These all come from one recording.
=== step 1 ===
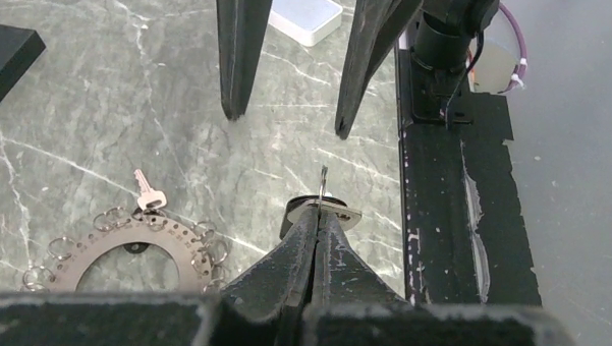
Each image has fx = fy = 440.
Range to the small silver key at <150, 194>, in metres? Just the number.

0.434

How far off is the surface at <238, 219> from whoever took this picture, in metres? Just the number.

0.422

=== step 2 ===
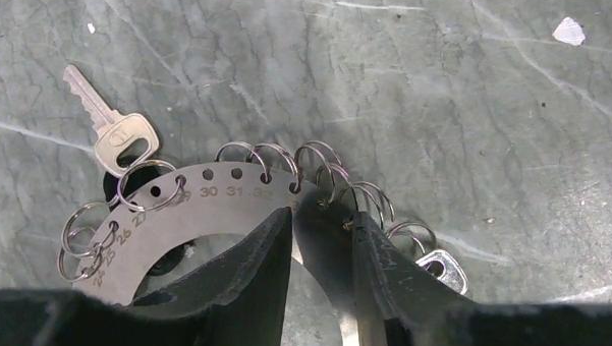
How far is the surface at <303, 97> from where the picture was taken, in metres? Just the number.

0.164

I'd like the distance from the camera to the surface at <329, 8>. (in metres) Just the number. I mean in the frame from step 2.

0.160

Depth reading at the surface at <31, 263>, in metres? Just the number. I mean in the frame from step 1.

0.402

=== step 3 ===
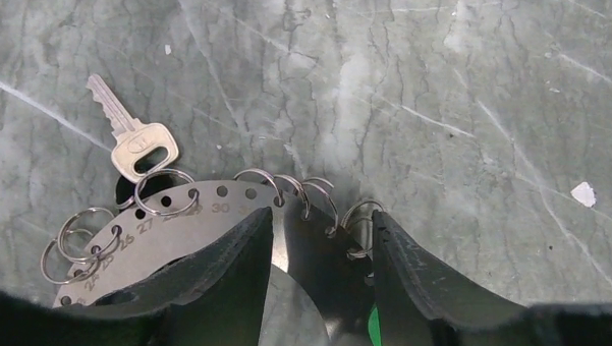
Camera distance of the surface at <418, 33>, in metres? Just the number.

0.181

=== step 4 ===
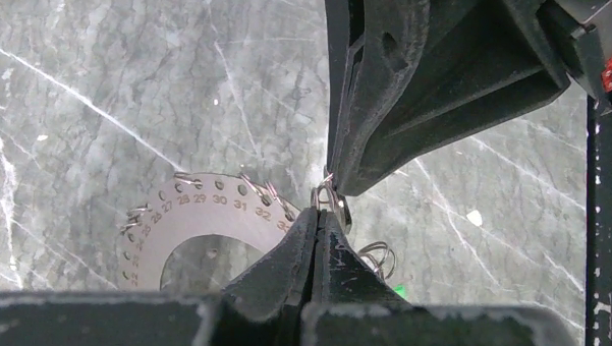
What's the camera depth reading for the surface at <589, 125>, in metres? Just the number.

0.292

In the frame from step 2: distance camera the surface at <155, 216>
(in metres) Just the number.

0.177

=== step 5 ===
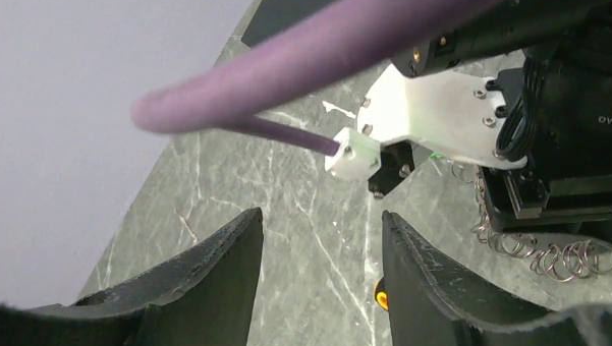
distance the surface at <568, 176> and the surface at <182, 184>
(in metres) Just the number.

0.542

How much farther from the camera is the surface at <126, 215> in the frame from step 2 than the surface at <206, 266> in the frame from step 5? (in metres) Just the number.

0.083

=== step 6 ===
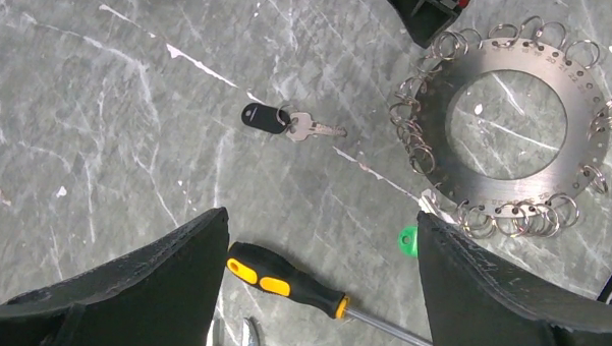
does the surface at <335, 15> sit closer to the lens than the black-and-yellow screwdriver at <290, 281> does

no

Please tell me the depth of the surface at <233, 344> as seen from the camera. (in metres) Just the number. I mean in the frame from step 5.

0.112

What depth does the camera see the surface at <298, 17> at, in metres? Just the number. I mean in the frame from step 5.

0.540

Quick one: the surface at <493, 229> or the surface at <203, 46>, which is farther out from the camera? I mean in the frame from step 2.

surface at <203, 46>

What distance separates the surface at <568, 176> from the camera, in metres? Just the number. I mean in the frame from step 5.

0.161

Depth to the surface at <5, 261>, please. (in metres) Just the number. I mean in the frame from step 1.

0.403

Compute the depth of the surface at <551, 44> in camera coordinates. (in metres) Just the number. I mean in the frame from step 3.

0.175

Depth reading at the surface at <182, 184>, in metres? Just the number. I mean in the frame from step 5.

0.630

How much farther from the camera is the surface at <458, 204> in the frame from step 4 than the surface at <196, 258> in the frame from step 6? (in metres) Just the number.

0.151

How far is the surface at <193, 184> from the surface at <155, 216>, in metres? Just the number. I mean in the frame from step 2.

0.020

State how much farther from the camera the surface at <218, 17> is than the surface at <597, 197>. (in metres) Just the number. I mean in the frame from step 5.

0.501

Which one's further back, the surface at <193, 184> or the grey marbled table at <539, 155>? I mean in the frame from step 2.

surface at <193, 184>

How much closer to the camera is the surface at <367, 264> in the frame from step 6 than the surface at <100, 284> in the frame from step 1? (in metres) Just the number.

0.060

